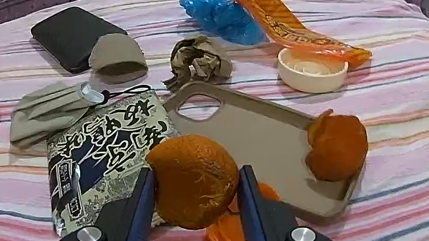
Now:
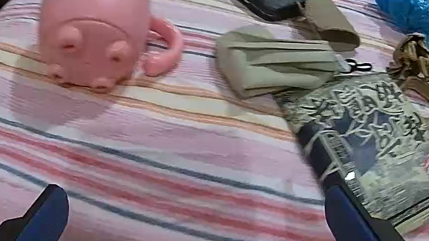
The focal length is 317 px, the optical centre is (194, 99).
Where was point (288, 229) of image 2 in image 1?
out of view
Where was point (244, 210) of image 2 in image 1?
out of view
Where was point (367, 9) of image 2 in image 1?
[182, 26]
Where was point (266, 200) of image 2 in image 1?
[10, 221]
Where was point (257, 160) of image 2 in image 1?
[12, 193]
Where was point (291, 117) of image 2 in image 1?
[47, 155]
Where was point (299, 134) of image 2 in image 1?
[48, 167]
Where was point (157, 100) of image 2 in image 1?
out of view
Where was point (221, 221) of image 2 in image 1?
out of view
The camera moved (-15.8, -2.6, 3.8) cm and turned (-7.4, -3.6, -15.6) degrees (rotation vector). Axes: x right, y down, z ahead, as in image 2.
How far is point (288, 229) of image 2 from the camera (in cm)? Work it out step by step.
Same point in image 1: out of view, so can't triangulate
Depth by eye ≈ 13.7 cm
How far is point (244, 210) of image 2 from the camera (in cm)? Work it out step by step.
Same point in image 1: out of view, so can't triangulate
Depth by eye ≈ 14.4 cm
